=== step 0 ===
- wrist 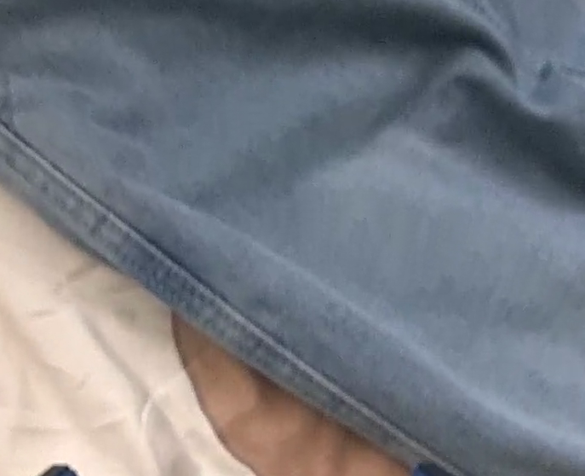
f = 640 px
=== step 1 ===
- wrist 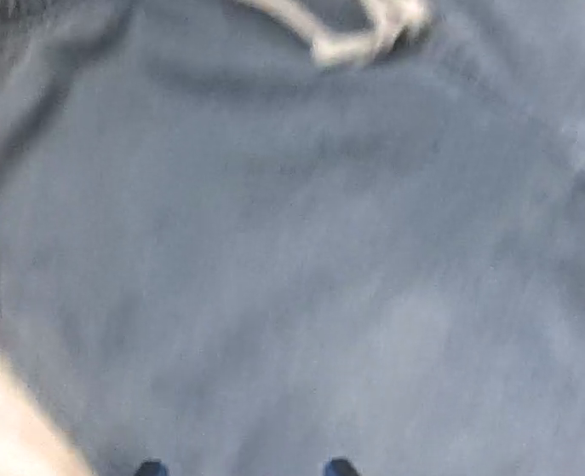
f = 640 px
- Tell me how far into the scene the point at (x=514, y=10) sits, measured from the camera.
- Seen from the camera, the point at (x=514, y=10) lies at a depth of 303 millimeters.
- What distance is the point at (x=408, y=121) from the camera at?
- Relative to the camera, the point at (x=408, y=121) sits at a depth of 272 millimeters.
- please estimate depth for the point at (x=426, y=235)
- Measured from the camera, the point at (x=426, y=235) is 255 millimeters away.
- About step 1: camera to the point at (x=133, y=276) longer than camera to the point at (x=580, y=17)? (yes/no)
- no
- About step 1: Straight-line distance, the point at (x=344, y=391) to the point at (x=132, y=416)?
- The vector from the point at (x=344, y=391) to the point at (x=132, y=416) has a length of 88 millimeters.
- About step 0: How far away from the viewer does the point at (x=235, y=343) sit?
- Looking through the camera, the point at (x=235, y=343) is about 243 millimeters away.
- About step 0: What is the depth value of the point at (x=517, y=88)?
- From the lens, the point at (x=517, y=88) is about 283 millimeters away.
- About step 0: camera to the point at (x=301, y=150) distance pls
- The point at (x=301, y=150) has a depth from the camera of 275 millimeters.
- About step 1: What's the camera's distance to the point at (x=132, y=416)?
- The camera is separated from the point at (x=132, y=416) by 247 millimeters.
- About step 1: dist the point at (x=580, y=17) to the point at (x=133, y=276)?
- Straight-line distance, the point at (x=580, y=17) to the point at (x=133, y=276): 273 millimeters.
